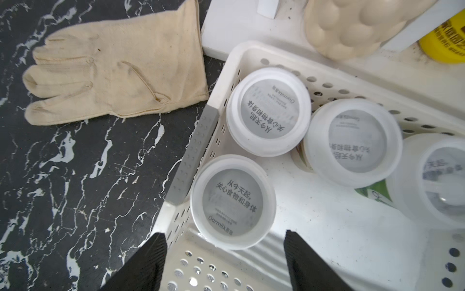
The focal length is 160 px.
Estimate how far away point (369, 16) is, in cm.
14.4
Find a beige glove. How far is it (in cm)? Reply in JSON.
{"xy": [125, 68], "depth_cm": 22.3}
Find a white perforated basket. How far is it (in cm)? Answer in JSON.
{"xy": [383, 254], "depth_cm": 19.0}
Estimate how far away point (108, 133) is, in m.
0.224
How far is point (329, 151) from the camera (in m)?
0.127
